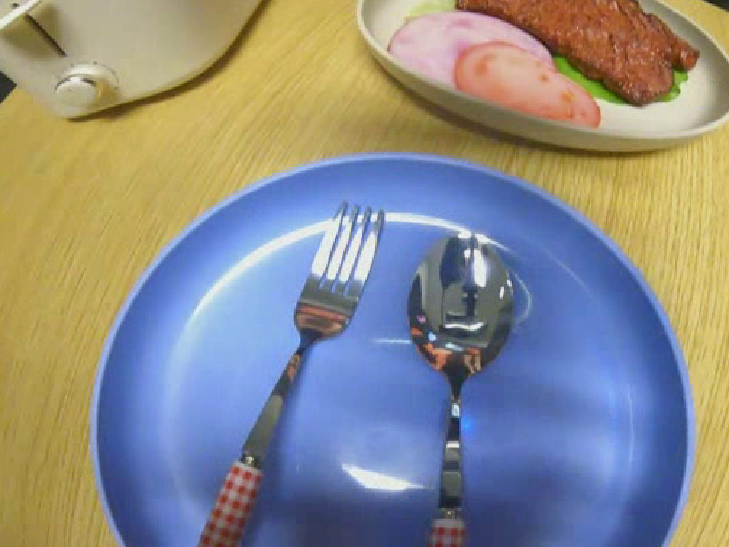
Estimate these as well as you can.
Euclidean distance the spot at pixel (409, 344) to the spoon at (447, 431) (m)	0.039
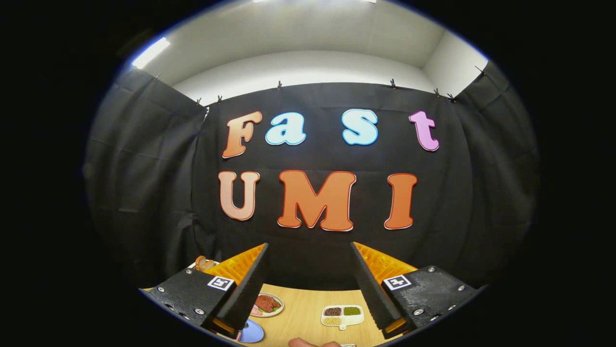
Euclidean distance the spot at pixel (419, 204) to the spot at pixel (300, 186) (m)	0.567
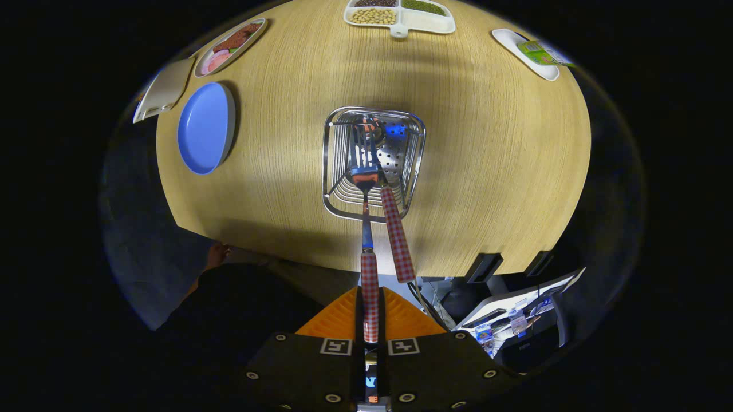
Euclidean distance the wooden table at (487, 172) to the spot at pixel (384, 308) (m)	0.226
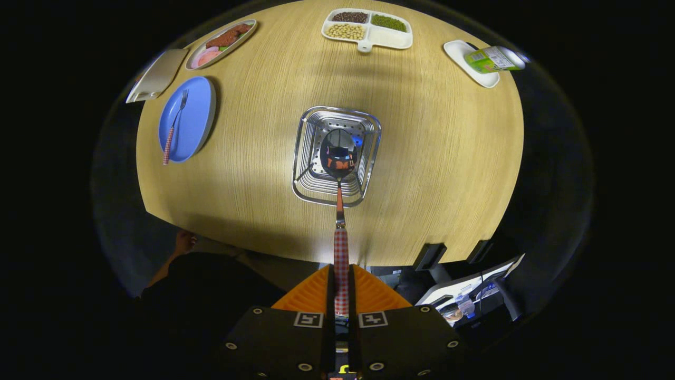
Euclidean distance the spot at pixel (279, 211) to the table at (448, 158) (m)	0.311
